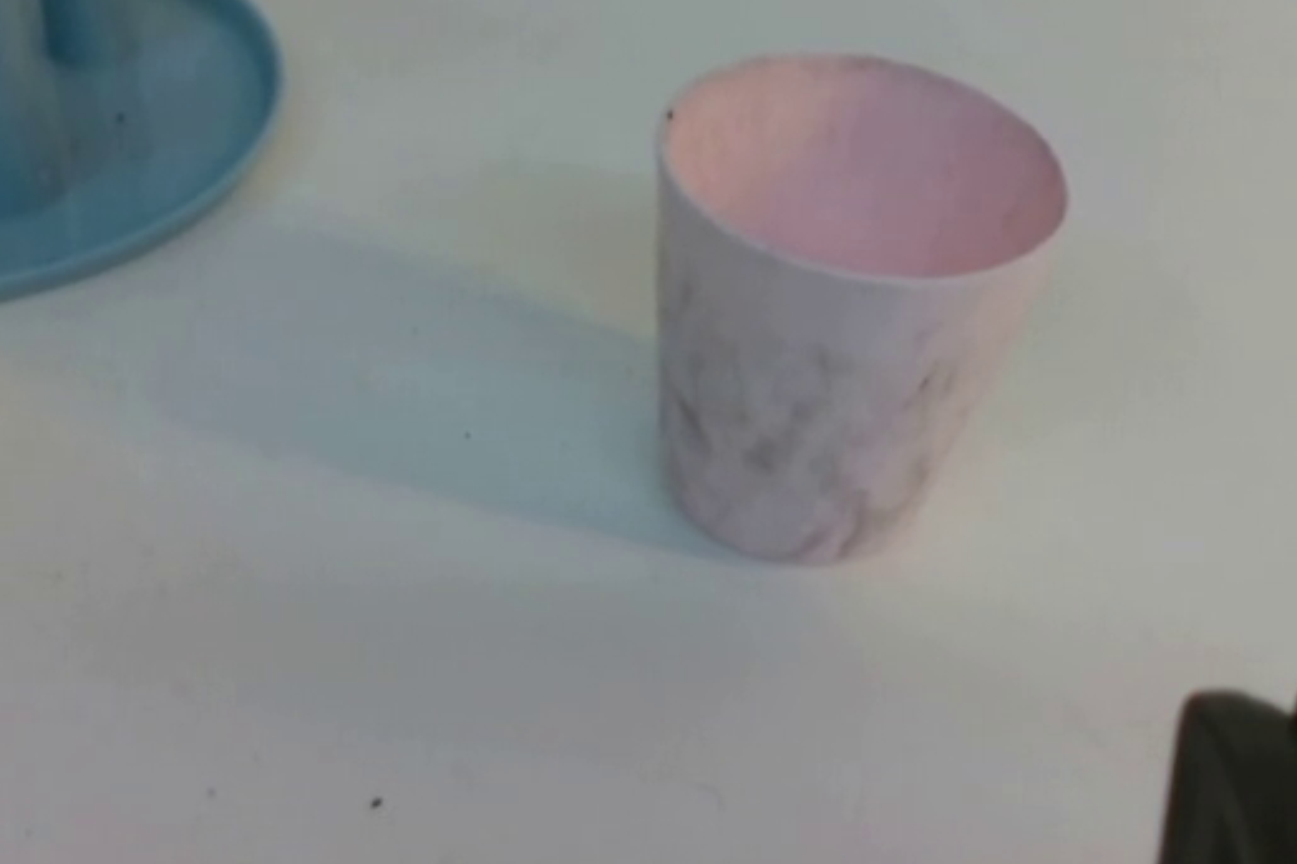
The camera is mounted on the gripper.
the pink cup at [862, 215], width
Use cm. 7.1 centimeters
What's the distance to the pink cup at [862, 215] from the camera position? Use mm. 351 millimeters
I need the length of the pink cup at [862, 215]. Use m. 0.108 meters
